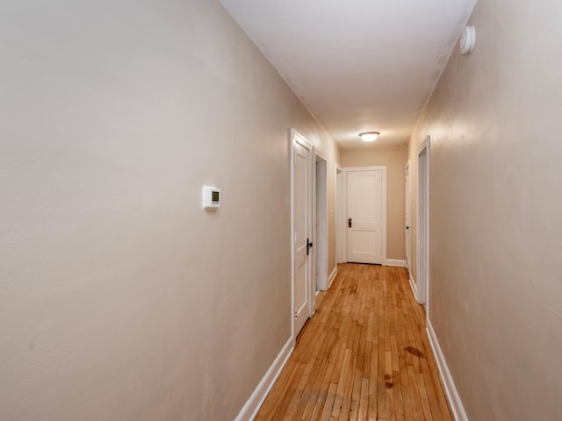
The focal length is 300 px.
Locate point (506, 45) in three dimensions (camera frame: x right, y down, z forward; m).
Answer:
(0.91, -0.67, 1.21)

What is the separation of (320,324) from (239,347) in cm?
180

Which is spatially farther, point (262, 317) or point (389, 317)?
point (389, 317)

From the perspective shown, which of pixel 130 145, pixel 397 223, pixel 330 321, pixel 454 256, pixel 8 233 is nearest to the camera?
pixel 8 233

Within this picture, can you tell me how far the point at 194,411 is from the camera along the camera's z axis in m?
1.35

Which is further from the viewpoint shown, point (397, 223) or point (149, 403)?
point (397, 223)

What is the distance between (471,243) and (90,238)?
6.01 ft

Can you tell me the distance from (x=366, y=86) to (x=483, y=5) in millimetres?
1286

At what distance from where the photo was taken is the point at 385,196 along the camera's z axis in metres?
6.17

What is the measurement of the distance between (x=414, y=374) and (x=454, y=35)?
2.47 metres

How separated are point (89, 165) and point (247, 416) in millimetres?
1751

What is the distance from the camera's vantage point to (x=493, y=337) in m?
1.37

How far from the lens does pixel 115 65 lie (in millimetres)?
945

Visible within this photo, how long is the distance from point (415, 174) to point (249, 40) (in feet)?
10.6

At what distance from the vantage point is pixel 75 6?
2.67ft

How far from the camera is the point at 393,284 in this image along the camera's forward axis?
482 cm

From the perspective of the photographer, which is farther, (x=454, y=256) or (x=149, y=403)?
(x=454, y=256)

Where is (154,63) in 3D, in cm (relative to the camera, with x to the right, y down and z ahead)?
(-47, -55, 112)

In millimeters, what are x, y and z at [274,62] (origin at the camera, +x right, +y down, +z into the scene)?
(-50, -1117, 2262)

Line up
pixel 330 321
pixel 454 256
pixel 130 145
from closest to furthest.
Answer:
1. pixel 130 145
2. pixel 454 256
3. pixel 330 321

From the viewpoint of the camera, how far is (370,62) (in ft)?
7.42

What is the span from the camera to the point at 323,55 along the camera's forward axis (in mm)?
2154

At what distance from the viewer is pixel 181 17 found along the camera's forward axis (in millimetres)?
1257
